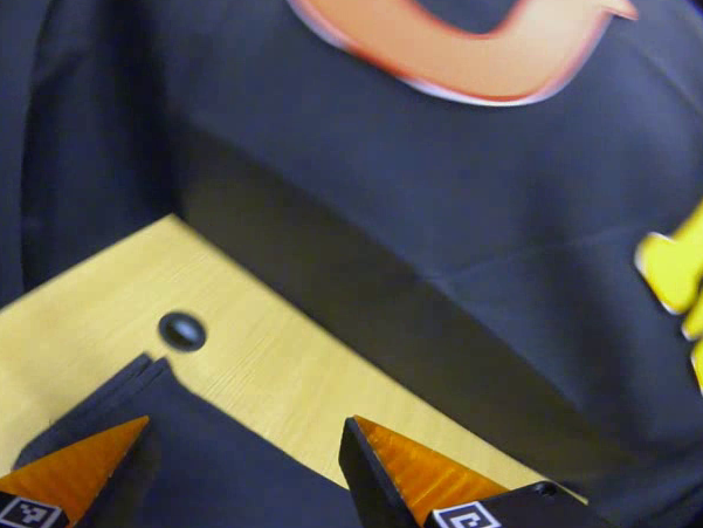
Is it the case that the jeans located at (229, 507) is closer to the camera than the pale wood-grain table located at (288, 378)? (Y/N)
Y
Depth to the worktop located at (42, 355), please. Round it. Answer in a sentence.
The depth of the worktop located at (42, 355) is 9 inches.
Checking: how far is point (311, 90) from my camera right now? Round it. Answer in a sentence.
Point (311, 90) appears at a camera distance of 11 inches.
